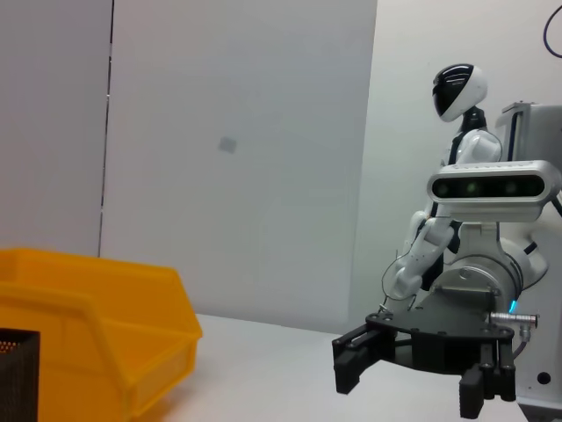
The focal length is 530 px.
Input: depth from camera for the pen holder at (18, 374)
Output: 317 mm.
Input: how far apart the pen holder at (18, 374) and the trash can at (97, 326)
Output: 83 mm.
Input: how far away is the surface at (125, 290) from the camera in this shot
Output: 535 mm.
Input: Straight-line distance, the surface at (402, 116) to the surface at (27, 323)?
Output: 2248 mm.
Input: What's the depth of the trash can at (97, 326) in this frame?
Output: 396 mm.
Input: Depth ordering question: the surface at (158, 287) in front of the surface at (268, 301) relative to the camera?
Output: Yes.
